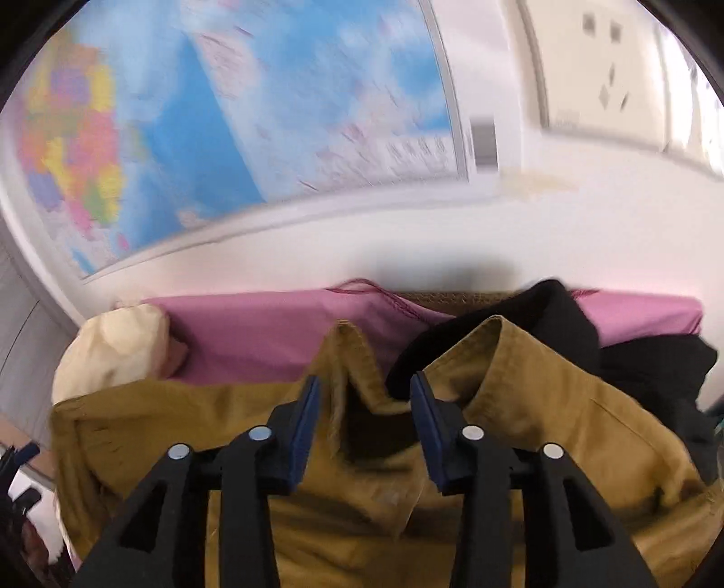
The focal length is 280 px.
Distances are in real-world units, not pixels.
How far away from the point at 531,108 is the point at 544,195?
0.056 metres

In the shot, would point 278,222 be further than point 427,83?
Yes

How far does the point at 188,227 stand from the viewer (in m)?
0.237

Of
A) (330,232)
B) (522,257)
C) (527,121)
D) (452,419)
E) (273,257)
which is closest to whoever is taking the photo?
(452,419)

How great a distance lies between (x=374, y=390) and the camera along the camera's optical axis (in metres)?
0.163

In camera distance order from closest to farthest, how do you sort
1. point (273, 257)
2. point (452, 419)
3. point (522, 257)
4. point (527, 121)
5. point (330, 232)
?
point (452, 419) → point (527, 121) → point (522, 257) → point (330, 232) → point (273, 257)

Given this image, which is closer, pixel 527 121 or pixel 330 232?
pixel 527 121

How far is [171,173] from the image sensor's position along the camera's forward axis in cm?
18.7

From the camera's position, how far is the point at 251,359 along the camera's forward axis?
330mm

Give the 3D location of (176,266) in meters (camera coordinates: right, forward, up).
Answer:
(-0.238, 0.294, 0.057)

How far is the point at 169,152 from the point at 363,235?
0.191 metres

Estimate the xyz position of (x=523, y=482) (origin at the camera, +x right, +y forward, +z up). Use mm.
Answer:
(48, 62, -51)

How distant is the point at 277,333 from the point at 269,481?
9.42 inches

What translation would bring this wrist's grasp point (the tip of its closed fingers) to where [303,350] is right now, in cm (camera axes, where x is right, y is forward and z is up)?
(-6.5, 16.0, -0.5)

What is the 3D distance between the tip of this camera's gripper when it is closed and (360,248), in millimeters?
117

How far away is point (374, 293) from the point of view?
8.86 inches

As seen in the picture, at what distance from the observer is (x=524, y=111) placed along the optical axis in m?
0.103

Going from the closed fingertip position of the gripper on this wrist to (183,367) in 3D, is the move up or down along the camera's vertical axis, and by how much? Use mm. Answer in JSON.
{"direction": "down", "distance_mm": 47}

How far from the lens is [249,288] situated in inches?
11.24

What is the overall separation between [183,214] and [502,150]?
0.276 metres

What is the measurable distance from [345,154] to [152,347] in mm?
319

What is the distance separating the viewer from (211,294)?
310mm

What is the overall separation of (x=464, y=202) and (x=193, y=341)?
15.35 inches

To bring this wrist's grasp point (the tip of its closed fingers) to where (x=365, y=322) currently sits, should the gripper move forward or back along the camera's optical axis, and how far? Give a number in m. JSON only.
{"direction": "forward", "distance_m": 0.111}

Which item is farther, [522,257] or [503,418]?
[522,257]

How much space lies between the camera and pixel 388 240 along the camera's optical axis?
0.198m

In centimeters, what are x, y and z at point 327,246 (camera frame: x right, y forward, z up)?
(-2.8, 21.7, 5.2)
